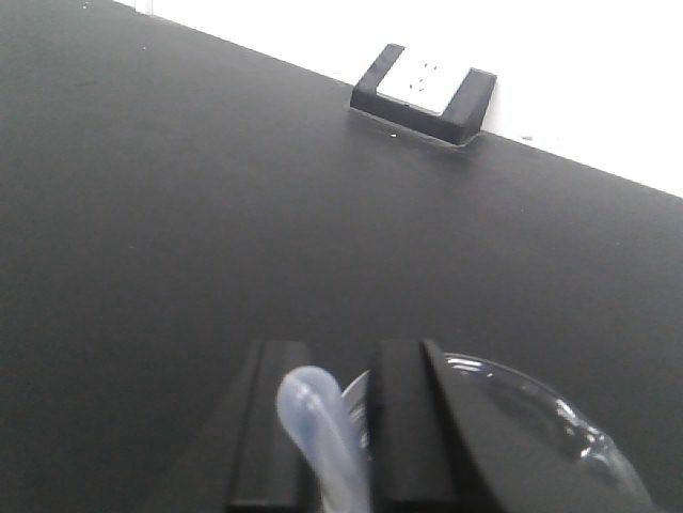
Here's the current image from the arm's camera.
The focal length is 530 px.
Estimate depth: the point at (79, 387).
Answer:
About 0.240 meters.
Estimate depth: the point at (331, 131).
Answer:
About 0.564 meters.
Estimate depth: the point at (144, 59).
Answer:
About 0.652 meters.
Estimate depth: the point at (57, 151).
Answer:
About 0.422 meters.
